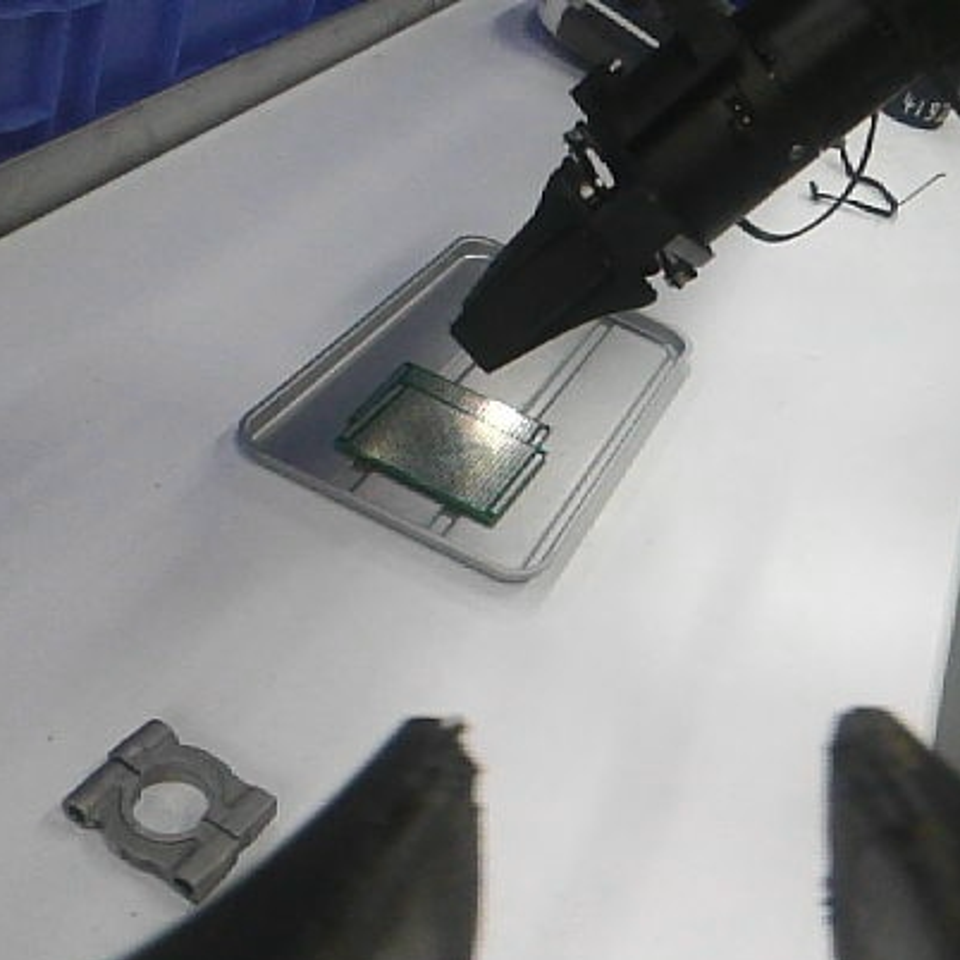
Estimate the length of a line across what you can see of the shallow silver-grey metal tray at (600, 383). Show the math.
Actual size ≈ 15.0 cm
Edge pixels: (342, 335), (620, 472)
Size in pixels = √((620 − 342)² + (472 − 335)²) = 310 px
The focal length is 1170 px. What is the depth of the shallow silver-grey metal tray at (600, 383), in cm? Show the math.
Depth = focal length × actual size ÷ size in pixels = 1170 × 15.0 ÷ 310 = 56.6 cm
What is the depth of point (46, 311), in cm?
52.7
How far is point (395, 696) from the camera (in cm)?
43.6
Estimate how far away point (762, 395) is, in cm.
65.9
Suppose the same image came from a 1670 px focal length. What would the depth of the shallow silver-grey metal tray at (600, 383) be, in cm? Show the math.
Depth = focal length × actual size ÷ size in pixels = 1670 × 15.0 ÷ 310 = 80.8 cm
